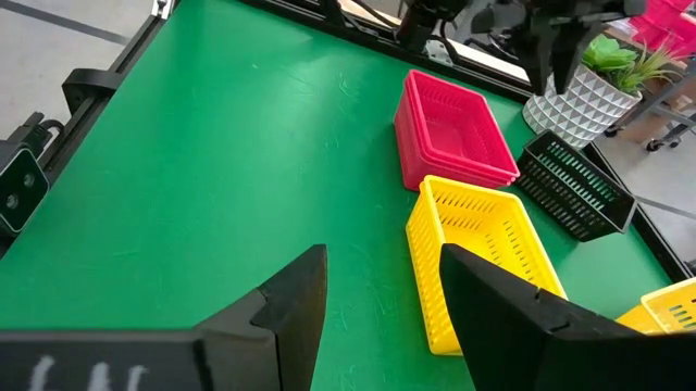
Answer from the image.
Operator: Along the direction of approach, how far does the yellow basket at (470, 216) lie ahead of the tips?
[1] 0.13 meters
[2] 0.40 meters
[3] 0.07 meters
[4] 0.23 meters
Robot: [4]
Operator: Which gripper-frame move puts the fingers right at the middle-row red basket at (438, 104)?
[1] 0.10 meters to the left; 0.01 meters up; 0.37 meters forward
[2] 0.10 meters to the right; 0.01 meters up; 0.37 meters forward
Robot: [2]
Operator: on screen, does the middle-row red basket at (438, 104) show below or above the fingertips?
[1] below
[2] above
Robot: [2]
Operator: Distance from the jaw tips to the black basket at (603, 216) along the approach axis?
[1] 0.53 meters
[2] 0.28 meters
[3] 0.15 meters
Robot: [2]
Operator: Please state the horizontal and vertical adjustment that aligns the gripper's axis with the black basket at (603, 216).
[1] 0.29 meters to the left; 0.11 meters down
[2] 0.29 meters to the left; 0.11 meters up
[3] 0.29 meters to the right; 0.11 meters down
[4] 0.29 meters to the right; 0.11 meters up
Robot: [3]
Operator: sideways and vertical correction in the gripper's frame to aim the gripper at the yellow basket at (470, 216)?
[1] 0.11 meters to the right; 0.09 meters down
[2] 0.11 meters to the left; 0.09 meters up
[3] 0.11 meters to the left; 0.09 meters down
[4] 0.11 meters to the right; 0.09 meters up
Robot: [1]
